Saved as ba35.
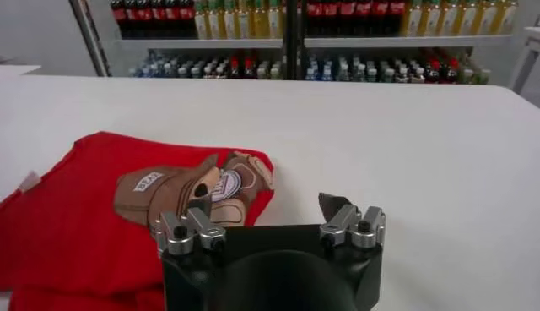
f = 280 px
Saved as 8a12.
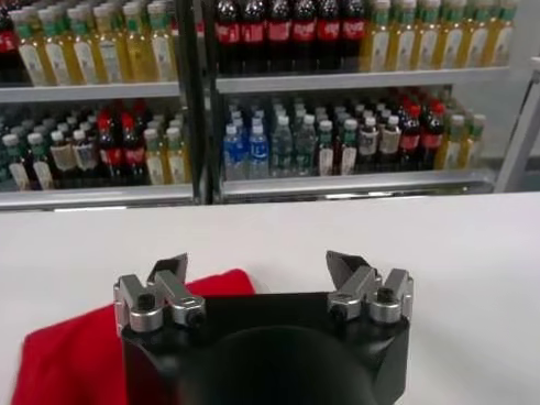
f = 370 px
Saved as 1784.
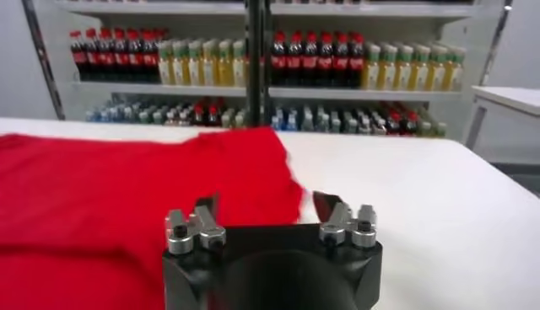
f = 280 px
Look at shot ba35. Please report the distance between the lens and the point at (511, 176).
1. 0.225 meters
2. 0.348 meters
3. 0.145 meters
2
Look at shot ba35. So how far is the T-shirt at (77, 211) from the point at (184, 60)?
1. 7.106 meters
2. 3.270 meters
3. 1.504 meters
3
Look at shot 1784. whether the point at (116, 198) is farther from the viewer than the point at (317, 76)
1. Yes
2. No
2
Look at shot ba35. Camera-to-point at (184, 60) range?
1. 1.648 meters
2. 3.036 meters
1
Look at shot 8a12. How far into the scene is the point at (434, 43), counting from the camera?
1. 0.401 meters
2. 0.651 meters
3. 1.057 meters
3
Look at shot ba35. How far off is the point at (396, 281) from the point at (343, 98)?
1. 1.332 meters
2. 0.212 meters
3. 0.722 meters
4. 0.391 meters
4
